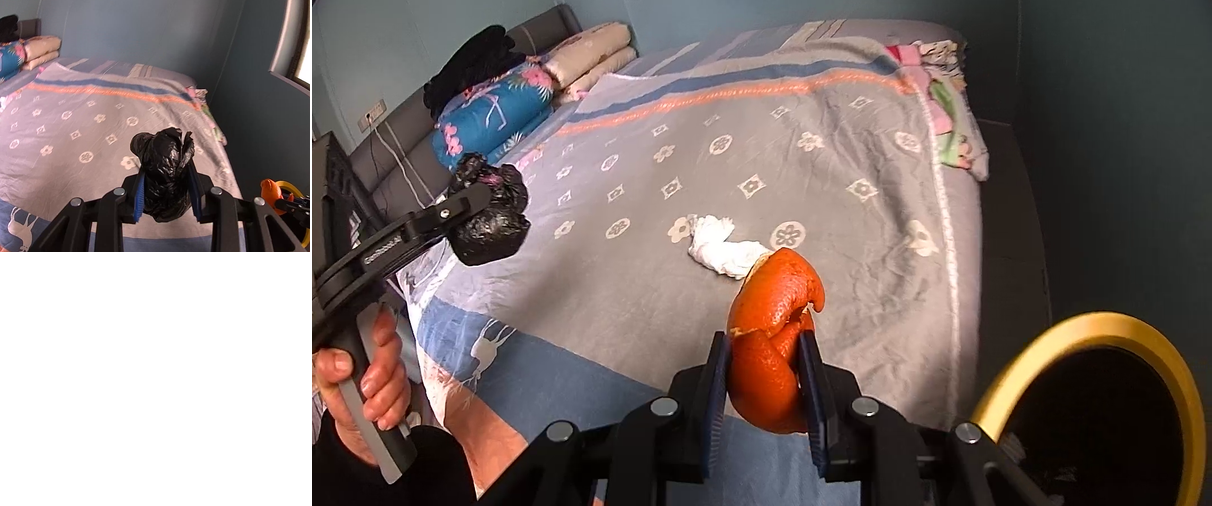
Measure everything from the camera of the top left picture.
how much further back is the spot at <135, 235> compared to the crumpled black plastic bag at <164, 175>
(in metres)
0.147 meters.
how much further back is the spot at <126, 119> compared to the spot at <174, 175>
(in metres)
0.461 meters.
how much further back is the spot at <167, 42> compared to the spot at <92, 109>
(in metres)
0.811 meters.
The spot at <148, 90> and the spot at <229, 63>: which is further from the camera?
The spot at <229, 63>.
Now find how far the crumpled black plastic bag at <164, 175> is from the spot at <167, 42>. (in metres)
1.611 meters.
